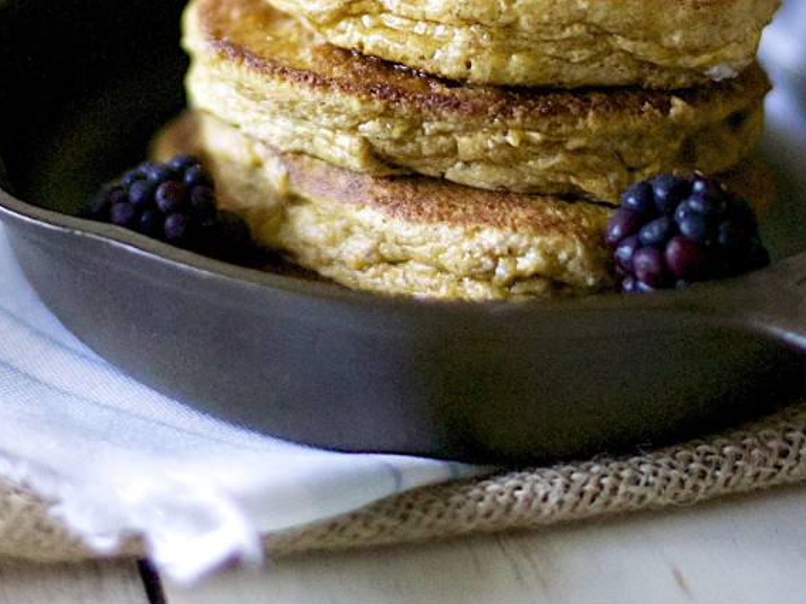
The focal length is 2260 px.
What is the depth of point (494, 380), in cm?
30.5
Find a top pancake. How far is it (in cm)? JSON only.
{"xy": [507, 6], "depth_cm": 33.0}
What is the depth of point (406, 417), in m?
0.311
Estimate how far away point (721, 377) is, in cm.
31.4
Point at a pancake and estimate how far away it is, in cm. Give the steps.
Pixel: (450, 114)
Opposite edges: (188, 71), (742, 153)
Apparent size = sqrt((742 - 188)^2 + (153 - 71)^2) = 560 px
True size ≈ 8.5 cm
Depth = focal length * true size / apparent size = 2260 * 8.5 / 560 = 34.3 cm
